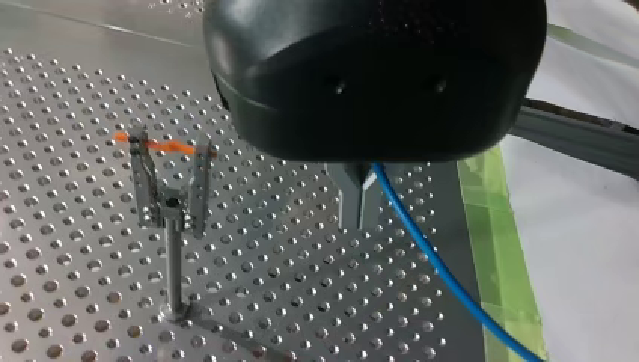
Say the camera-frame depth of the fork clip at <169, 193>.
21.8 centimeters
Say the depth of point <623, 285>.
41.3 centimeters
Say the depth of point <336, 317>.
32.9 centimeters
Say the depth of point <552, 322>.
37.0 centimeters
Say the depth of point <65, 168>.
35.2 centimeters
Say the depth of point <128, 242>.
32.7 centimeters
